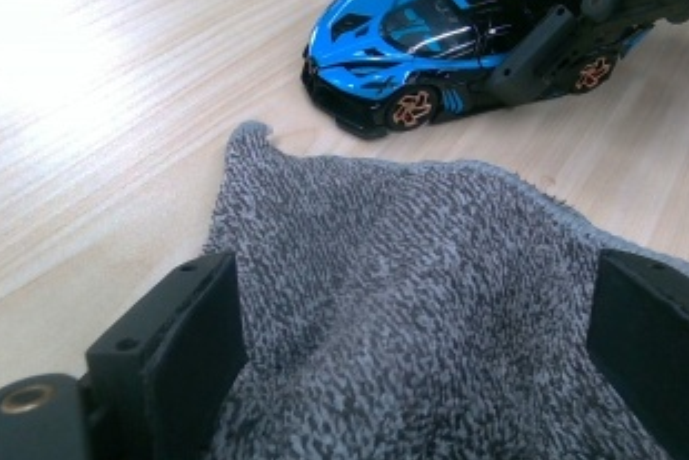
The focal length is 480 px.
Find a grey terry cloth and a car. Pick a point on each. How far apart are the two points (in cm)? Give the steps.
Grey terry cloth: at (423, 401), depth ≈ 9.4 cm
Car: at (430, 54), depth ≈ 18.9 cm
Gap in the image plane ≈ 10.7 cm
Depth gap = 18.9 − 9.4 = 9.5 cm
Straight-line distance = √(gap in the image plane² + depth gap²) = √(10.7² + 9.5²) = 14.3 cm
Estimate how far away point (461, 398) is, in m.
0.099
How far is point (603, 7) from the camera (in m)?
0.167
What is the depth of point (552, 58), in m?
0.183
